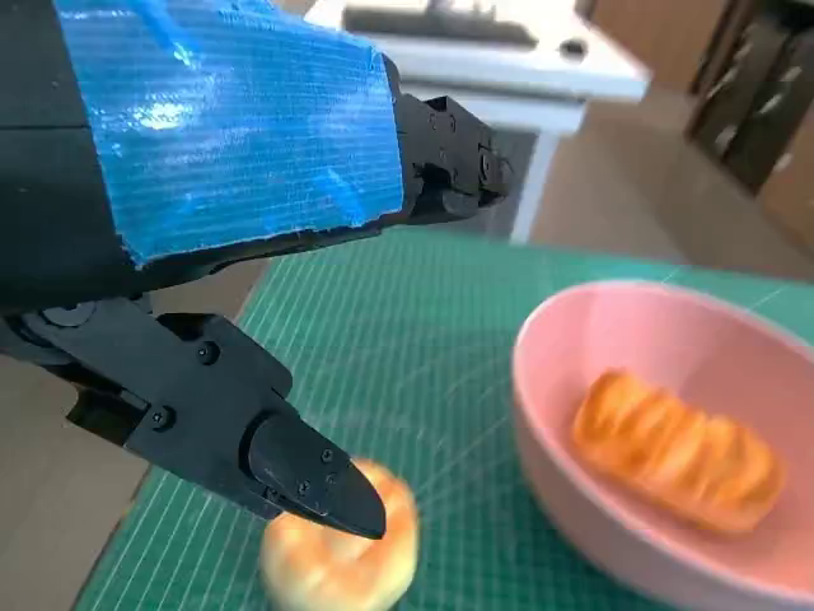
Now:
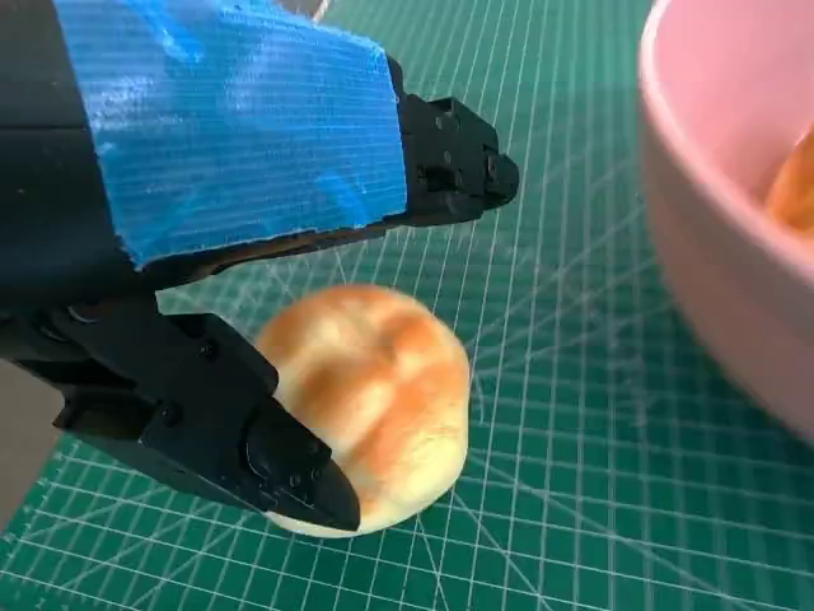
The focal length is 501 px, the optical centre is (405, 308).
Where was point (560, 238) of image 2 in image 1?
[462, 431]
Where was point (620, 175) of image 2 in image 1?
[496, 391]
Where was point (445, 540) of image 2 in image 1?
out of view
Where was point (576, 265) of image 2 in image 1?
[472, 450]
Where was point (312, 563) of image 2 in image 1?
out of view
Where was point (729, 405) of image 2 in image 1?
[558, 543]
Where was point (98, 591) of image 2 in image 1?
out of view
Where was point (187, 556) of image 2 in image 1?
out of view
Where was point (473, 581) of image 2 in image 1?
out of view
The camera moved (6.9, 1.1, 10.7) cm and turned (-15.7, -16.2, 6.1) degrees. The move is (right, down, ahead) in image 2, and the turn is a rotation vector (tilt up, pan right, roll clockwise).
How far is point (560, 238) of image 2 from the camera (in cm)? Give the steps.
In image 1: (462, 431)
Lens distortion: small
Corrected for the turn = (462, 431) rotated by (15.7, 16.2, -6.1) degrees = (618, 280)
Disparity in x = 618 - 560 = 58 px
Pixels from centre = 618 - 405 = 213 px
Depth = (focal length · move right - pixels from centre · move ahead) / disparity = (501 · 6.9 - 213 · 10.7) / 58 = (3456.9 - 2279.1) / 58 = 1177.8 / 58 = 20.3 cm
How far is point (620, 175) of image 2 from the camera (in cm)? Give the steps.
In image 1: (496, 391)
Lens distortion: small
Corrected for the turn = (496, 391) rotated by (15.7, 16.2, -6.1) degrees = (656, 234)
Disparity in y = 234 - 175 = 59 px
Pixels from centre = 234 - 308 = -74 px
Depth = (focal length · move down - pixels from centre · move ahead) / disparity = (501 · 1.1 - (-74) · 10.7) / 59 = (551.1 - (-791.8)) / 59 = 1342.9 / 59 = 22.8 cm
